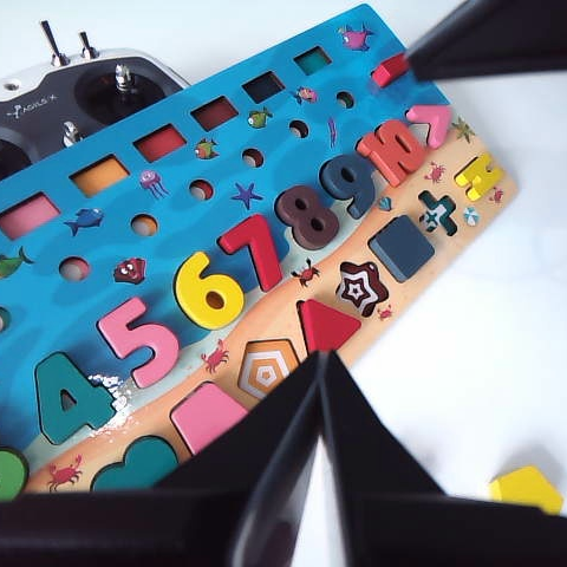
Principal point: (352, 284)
in camera coordinates (x right, y up, z forward), what is the position of the pink rectangle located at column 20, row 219? use centimeters. -> -16.6, 3.3, 26.9
